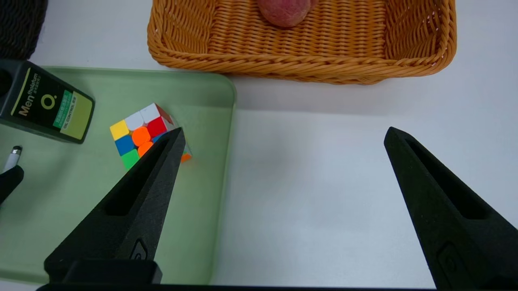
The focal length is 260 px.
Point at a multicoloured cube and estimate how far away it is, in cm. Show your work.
Position in the image: (137, 131)
Edges: (117, 149), (163, 110)
Size in pixels = sqrt((163 - 117)**2 + (149 - 110)**2) = 60 px
True size ~ 6.2 cm
Distance = focal length * true size / size in pixels = 260 * 6.2 / 60 = 26.9 cm
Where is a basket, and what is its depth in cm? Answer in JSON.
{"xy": [362, 41], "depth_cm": 32.5}
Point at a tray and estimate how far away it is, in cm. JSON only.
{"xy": [74, 172], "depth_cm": 32.8}
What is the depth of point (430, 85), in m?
0.32
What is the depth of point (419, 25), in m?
0.27
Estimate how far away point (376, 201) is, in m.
0.29
